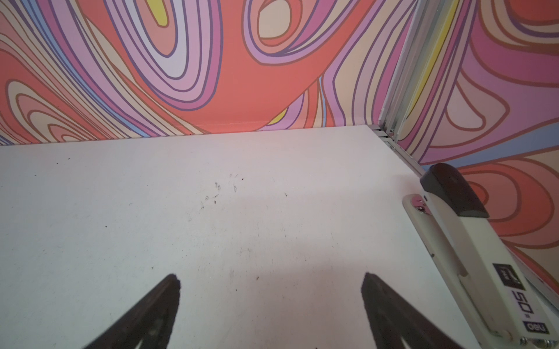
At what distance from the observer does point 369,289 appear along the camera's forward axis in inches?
3.50

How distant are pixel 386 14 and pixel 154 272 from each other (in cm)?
50.5

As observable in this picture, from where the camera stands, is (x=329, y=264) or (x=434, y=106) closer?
(x=329, y=264)

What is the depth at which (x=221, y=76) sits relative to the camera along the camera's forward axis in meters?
0.388

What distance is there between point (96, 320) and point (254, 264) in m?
0.140

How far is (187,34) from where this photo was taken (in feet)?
1.142

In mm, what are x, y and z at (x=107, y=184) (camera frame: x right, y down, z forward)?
(-247, 15, 300)

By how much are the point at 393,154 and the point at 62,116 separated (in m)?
0.657

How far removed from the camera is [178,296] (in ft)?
0.305

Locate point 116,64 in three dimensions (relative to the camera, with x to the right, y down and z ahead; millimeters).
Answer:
(-283, -192, 365)

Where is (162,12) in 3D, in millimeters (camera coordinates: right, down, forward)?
(-178, -255, 329)

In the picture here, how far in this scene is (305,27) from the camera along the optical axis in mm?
351

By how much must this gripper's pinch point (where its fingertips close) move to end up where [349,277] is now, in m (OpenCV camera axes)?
(0.079, 0.043, 0.093)

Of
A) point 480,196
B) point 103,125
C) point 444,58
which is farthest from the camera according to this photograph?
point 103,125

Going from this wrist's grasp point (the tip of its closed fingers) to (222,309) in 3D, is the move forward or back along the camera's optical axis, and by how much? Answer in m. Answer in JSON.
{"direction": "forward", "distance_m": 0.077}

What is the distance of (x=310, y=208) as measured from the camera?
0.254m

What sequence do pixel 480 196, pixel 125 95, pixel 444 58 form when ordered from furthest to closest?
pixel 125 95 > pixel 444 58 > pixel 480 196

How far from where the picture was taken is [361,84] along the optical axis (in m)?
0.412

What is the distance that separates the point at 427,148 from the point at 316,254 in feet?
1.068

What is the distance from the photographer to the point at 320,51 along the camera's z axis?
1.226ft

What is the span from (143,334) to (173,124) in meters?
0.432

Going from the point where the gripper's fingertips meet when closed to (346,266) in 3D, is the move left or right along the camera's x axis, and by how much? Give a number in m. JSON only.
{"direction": "right", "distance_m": 0.080}

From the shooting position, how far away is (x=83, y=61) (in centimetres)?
35.9

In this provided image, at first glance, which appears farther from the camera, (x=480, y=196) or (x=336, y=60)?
(x=336, y=60)

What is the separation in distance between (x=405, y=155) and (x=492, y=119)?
0.367 ft

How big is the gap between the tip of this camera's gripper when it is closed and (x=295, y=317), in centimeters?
9.8
